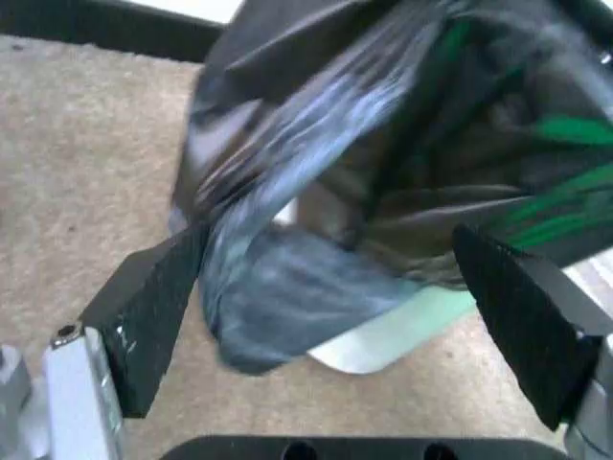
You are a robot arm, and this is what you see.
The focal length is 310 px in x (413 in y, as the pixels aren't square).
Prompt: Nearer to camera: point [160, 52], or point [492, 289]?
Options: point [160, 52] | point [492, 289]
Response: point [492, 289]

Prompt: Which is closer to where the photo was taken from, point [109, 109] or point [230, 228]?
Options: point [109, 109] | point [230, 228]
Response: point [230, 228]

Prompt: Tell me the distance from the viewpoint to point [462, 335].
Options: 63 inches | 9 inches | 33 inches | 17 inches
Response: 17 inches

Prompt: What is the depth value of point [168, 19]?
Options: 16 inches | 24 inches
Response: 16 inches

